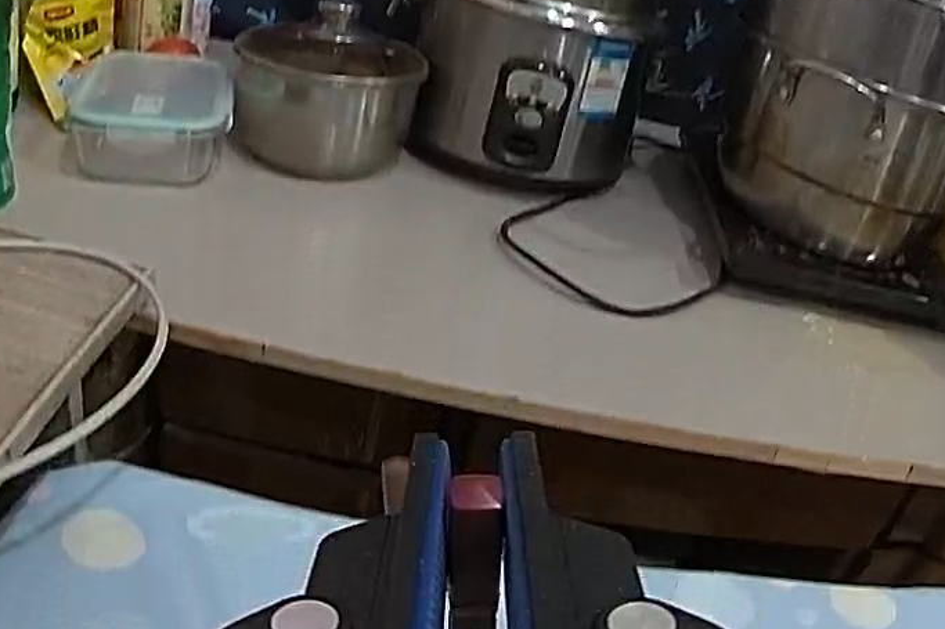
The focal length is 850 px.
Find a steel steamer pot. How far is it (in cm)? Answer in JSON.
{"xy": [888, 26], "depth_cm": 64.7}
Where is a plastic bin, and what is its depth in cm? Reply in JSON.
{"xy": [151, 120], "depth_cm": 68.0}
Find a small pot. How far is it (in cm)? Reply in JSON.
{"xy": [320, 96], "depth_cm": 75.3}
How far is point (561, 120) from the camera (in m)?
0.799
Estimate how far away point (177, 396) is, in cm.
71.4
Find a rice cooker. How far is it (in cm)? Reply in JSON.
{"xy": [543, 14], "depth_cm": 76.0}
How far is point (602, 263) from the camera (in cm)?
74.8
